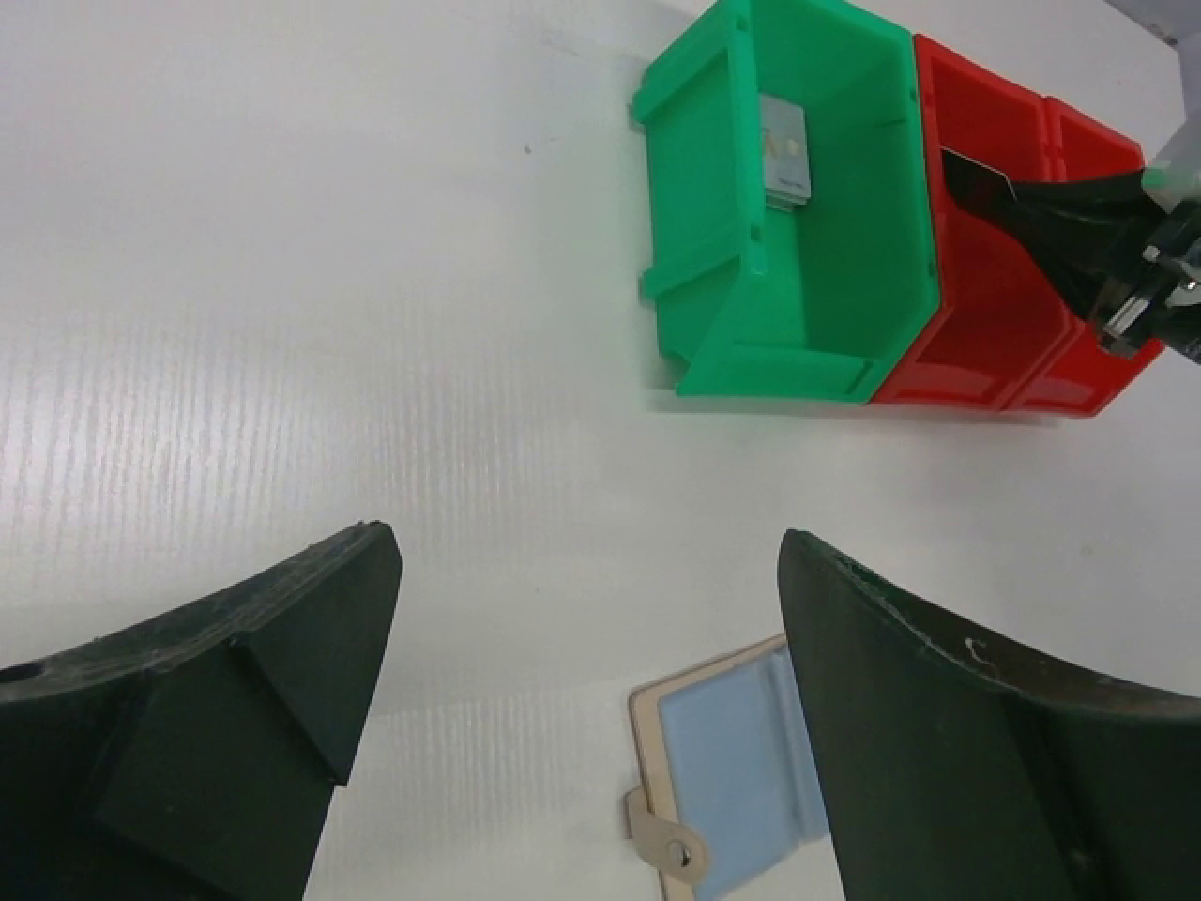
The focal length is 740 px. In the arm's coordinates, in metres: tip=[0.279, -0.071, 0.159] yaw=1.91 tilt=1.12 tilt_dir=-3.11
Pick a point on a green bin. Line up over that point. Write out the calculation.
Green bin: pixel (802, 301)
Where the gripper would land: (390, 548)
Gap right in the image ≈ 0.217 m
Gap up in the image ≈ 0.139 m
Image right, in the arm's axes = (cos(yaw), sin(yaw)) = (cos(1.91), sin(1.91)) = (-0.333, 0.943)
Image up, in the arm's axes = (-sin(yaw), cos(yaw)) = (-0.943, -0.333)
Move = gap right · image right + gap up · image up = 0.217 · (-0.333, 0.943) + 0.139 · (-0.943, -0.333) = (-0.203, 0.158) m
Goal = tip + move = (0.279, -0.071) + (-0.203, 0.158) = (0.076, 0.087) m
Distance to move = √((-0.203)² + 0.158²) = 0.257 m
Lined up to begin with (within 0.02 m)? 0.257 ≥ 0.02, so no
